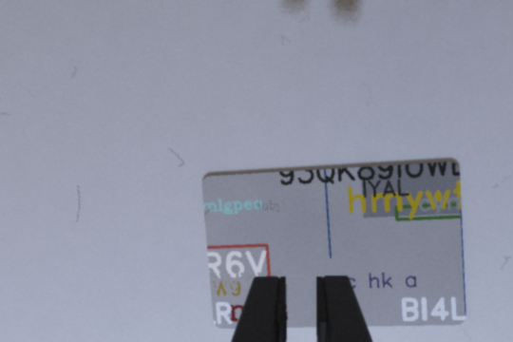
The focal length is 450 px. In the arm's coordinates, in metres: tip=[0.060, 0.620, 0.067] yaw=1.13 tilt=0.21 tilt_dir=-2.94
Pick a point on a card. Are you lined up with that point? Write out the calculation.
Card: at (340, 235)
Where the gripper would land: (319, 250)
Error right in the image: about 0.007 m
Error up in the image: about 0.006 m
Image right, in the arm's axes = (cos(yaw), sin(yaw)) = (cos(1.13), sin(1.13)) = (0.427, 0.904)
Image up, in the arm's axes = (-sin(yaw), cos(yaw)) = (-0.904, 0.427)
Move = error right * image right + error up * image up = 0.007 * (0.427, 0.904) + 0.006 * (-0.904, 0.427) = (-0.002, 0.009) m
Target = tip + move = (0.060, 0.620) + (-0.002, 0.009) = (0.058, 0.629) m
Distance to move = sqrt((-0.002)^2 + 0.009^2) = 0.009 m
Lined up (within 0.02 m)? 0.009 < 0.02, so yes
